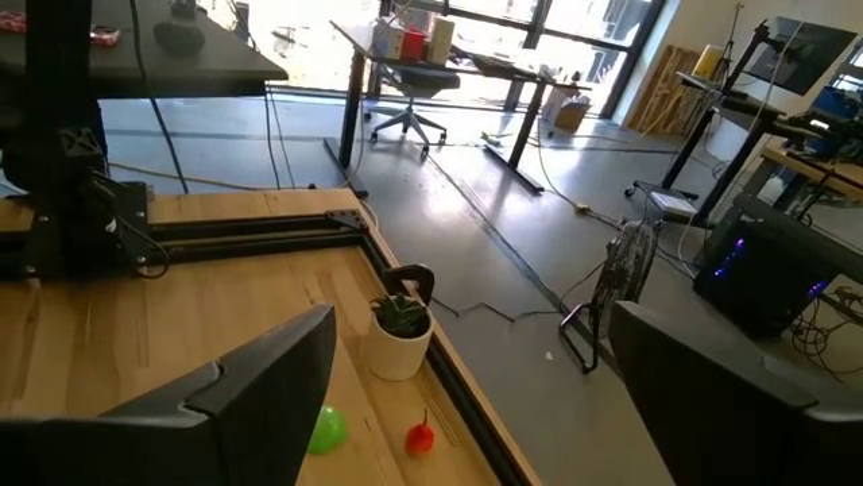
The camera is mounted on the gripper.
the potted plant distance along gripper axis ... 34.6 centimeters
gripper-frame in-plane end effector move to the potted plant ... left: 5.8 centimeters, down: 21.9 centimeters
